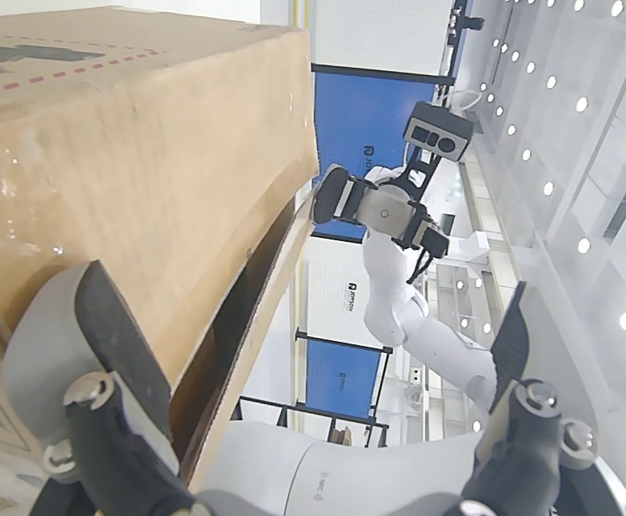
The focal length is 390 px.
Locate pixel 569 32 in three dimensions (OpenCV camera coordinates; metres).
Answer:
(3.772, -3.326, 5.429)

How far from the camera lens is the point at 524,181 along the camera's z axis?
6.360 meters

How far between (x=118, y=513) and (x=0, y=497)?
4.86 inches

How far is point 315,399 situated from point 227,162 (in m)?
4.571

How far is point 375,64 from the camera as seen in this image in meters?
2.726

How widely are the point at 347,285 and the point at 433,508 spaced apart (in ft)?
12.566

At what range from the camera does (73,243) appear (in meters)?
0.096

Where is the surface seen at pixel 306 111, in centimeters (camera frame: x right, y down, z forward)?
(-0.5, -11.8, 31.5)

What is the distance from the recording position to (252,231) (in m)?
0.220

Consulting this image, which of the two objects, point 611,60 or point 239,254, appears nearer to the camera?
point 239,254

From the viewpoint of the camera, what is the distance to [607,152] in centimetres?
471.8

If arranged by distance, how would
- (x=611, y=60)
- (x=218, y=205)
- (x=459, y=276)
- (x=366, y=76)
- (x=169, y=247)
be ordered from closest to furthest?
(x=169, y=247) < (x=218, y=205) < (x=366, y=76) < (x=611, y=60) < (x=459, y=276)

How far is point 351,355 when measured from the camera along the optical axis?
159.16 inches

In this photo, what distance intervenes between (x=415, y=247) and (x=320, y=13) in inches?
108.97

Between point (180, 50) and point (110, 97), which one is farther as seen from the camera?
point (180, 50)

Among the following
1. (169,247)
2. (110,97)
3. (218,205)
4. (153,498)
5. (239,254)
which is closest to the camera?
(153,498)

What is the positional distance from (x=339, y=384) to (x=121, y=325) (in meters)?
4.391

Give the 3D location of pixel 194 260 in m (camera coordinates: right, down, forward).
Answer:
(-0.047, 0.001, 0.156)

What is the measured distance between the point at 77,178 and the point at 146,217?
0.097 feet

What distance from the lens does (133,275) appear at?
12.0cm

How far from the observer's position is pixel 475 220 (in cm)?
662.7

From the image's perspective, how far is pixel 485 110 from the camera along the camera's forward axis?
697.4cm

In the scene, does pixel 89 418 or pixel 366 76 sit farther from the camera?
pixel 366 76
